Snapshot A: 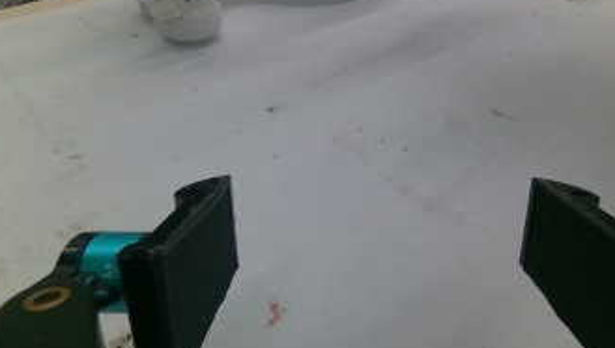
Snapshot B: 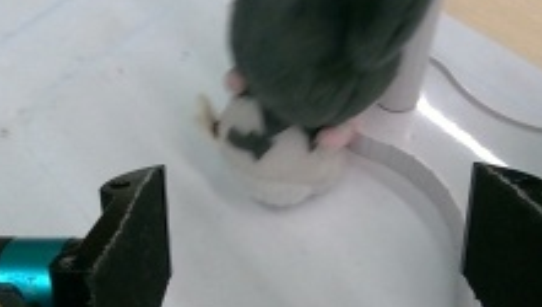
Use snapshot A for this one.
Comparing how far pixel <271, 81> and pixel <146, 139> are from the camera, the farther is pixel <271, 81>.
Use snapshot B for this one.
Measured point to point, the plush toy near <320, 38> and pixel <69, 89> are 16.5 cm apart.
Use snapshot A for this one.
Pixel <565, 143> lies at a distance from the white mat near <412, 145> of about 9.6 cm.
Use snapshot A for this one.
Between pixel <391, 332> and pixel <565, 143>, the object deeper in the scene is pixel <565, 143>.
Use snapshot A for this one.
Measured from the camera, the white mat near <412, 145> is 23.9 cm away.
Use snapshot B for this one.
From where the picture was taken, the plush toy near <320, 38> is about 16.2 cm away.
